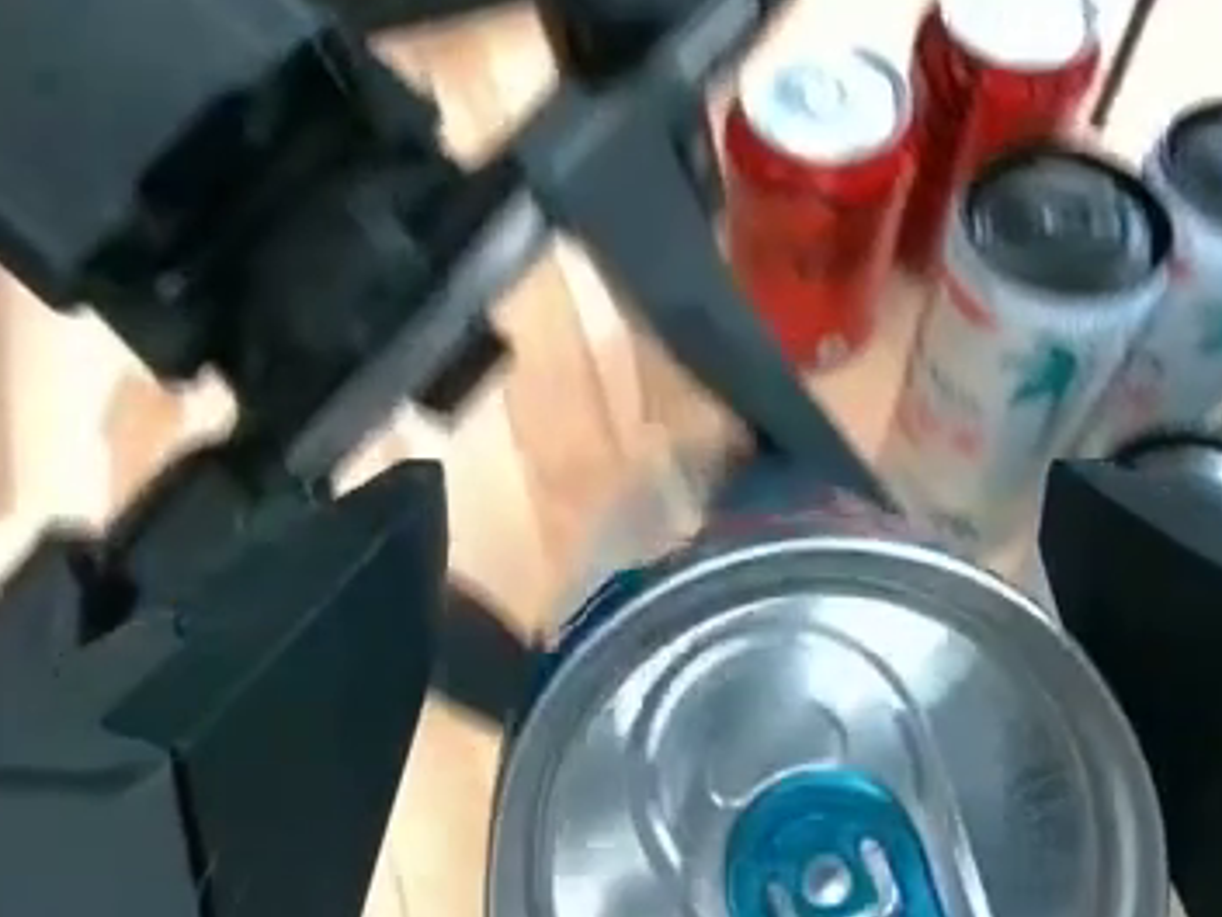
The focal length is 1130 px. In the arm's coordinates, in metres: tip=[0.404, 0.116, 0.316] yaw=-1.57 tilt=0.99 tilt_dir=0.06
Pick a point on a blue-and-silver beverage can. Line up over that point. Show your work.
Blue-and-silver beverage can: at (827, 772)
Where the gripper would land: below the picture
Error right in the picture: about 0.003 m
Error up in the picture: about -0.028 m, ignoring height (the point only appears above the landing spot because of the viewpoint)
Picture right, in the arm's axes = (cos(yaw), sin(yaw)) = (cos(-1.57), sin(-1.57)) = (0.001, -1.000)
Picture up, in the arm's axes = (-sin(yaw), cos(yaw)) = (1.000, 0.001)
Move = error right * picture right + error up * picture up = 0.003 * (0.001, -1.000) + (-0.028) * (1.000, 0.001) = (-0.028, -0.003) m
New position = tip + move = (0.404, 0.116) + (-0.028, -0.003) = (0.376, 0.113) m
Length of the move = sqrt((-0.028)^2 + (-0.003)^2) = 0.028 m
Lined up before moving (within 0.02 m)? 0.028 >= 0.02, so no
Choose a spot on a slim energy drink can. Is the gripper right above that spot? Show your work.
Slim energy drink can: at (1060, 230)
Where the gripper would land: below the picture
Error right in the picture: about 0.082 m
Error up in the picture: about 0.142 m
Picture right, in the arm's axes = (cos(yaw), sin(yaw)) = (cos(-1.57), sin(-1.57)) = (0.001, -1.000)
Picture up, in the arm's axes = (-sin(yaw), cos(yaw)) = (1.000, 0.001)
Move = error right * picture right + error up * picture up = 0.082 * (0.001, -1.000) + 0.142 * (1.000, 0.001) = (0.142, -0.082) m
New position = tip + move = (0.404, 0.116) + (0.142, -0.082) = (0.546, 0.034) m
Length of the move = sqrt(0.142^2 + (-0.082)^2) = 0.164 m
Lined up (within 0.02 m)? 0.164 >= 0.02, so no
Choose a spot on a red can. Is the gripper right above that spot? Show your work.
Red can: at (821, 144)
Where the gripper would land: below the picture
Error right in the picture: about 0.026 m
Error up in the picture: about 0.203 m
Picture right, in the arm's axes = (cos(yaw), sin(yaw)) = (cos(-1.57), sin(-1.57)) = (0.001, -1.000)
Picture up, in the arm's axes = (-sin(yaw), cos(yaw)) = (1.000, 0.001)
Move = error right * picture right + error up * picture up = 0.026 * (0.001, -1.000) + 0.203 * (1.000, 0.001) = (0.203, -0.026) m
New position = tip + move = (0.404, 0.116) + (0.203, -0.026) = (0.607, 0.090) m
Length of the move = sqrt(0.203^2 + (-0.026)^2) = 0.205 m
Lined up (within 0.02 m)? 0.205 >= 0.02, so no
